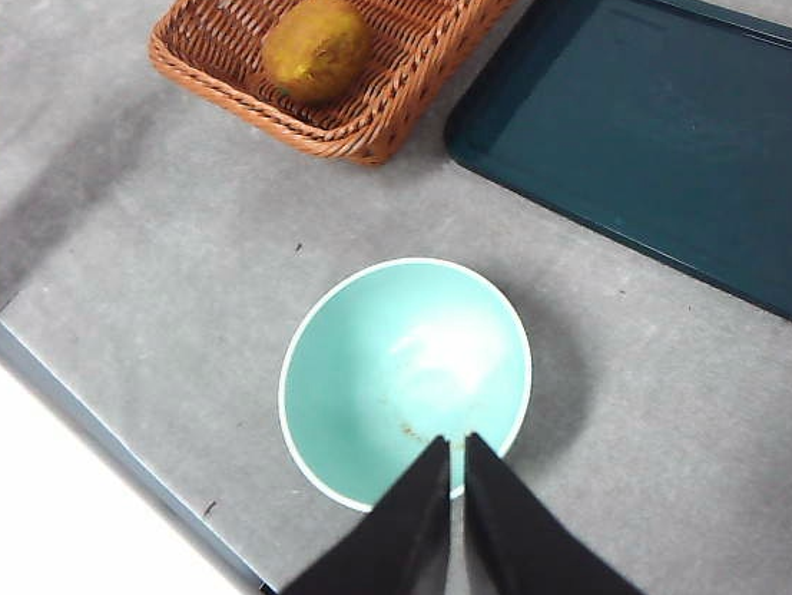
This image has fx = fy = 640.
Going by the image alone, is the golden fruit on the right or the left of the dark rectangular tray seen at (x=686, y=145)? Left.
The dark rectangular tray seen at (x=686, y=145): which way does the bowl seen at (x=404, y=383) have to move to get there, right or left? Right.
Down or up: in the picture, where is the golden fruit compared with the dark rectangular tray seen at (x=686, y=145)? Up.
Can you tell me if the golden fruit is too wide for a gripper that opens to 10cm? No.
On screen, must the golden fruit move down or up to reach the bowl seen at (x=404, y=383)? Down.
